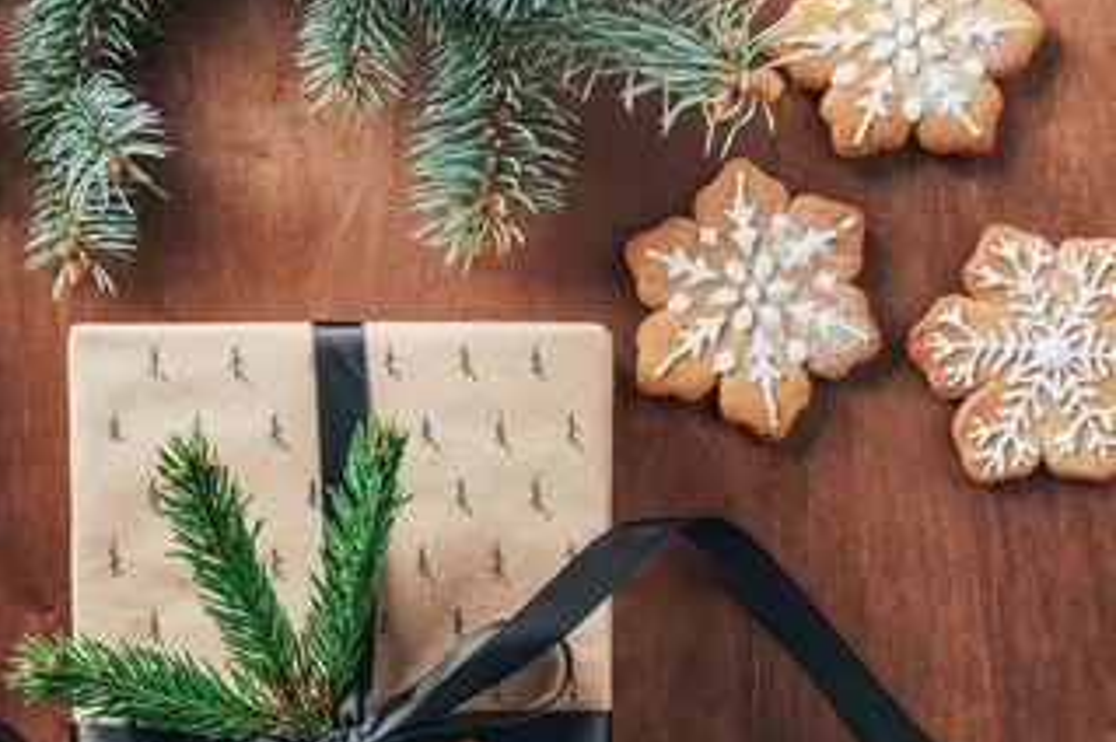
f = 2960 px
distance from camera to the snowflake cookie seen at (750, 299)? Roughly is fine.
822mm
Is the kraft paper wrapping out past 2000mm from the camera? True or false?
False
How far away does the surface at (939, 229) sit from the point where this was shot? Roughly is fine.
839mm
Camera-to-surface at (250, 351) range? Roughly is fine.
762mm
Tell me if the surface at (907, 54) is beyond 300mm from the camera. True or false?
True
